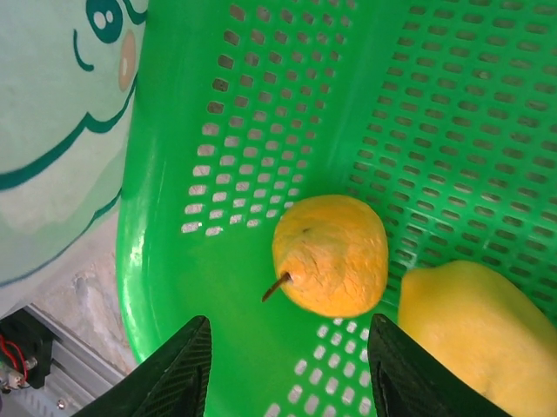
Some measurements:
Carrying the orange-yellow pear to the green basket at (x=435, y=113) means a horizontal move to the right in the frame.
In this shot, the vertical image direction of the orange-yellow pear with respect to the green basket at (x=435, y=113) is down.
